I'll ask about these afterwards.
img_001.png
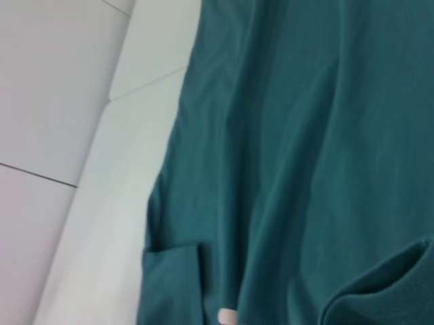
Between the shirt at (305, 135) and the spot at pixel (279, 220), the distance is 7.7 centimetres.
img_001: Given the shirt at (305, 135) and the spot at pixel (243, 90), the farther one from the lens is the spot at pixel (243, 90).
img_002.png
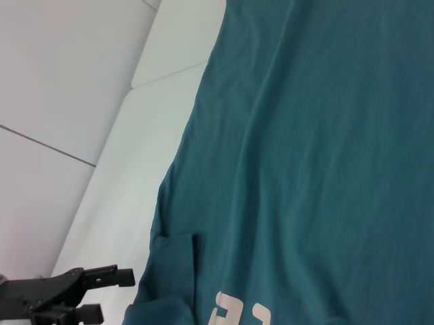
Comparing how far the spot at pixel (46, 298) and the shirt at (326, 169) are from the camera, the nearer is the shirt at (326, 169).
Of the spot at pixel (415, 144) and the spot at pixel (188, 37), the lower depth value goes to the spot at pixel (415, 144).
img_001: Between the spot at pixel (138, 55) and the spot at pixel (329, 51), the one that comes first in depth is the spot at pixel (329, 51).
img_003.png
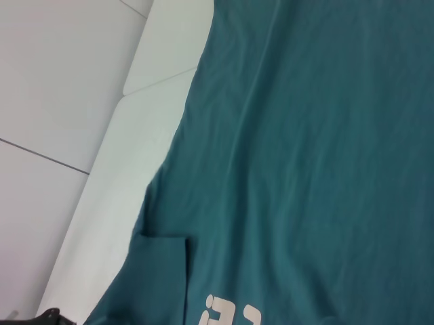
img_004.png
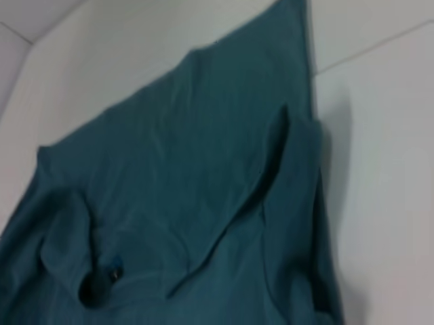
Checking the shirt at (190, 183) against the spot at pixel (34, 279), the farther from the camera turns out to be the spot at pixel (34, 279).
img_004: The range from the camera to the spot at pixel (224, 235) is 36.4 centimetres.
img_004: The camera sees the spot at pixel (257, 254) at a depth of 32.5 centimetres.
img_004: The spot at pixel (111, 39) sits 79.2 centimetres from the camera.
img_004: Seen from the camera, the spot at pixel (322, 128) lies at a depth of 35.3 centimetres.
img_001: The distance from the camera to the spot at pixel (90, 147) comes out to 82.8 centimetres.
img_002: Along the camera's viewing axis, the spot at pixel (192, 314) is 42.9 centimetres out.
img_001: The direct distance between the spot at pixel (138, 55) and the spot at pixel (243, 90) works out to 40.7 centimetres.
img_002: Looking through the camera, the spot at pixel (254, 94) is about 49.8 centimetres away.
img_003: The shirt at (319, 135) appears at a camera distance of 38.4 centimetres.
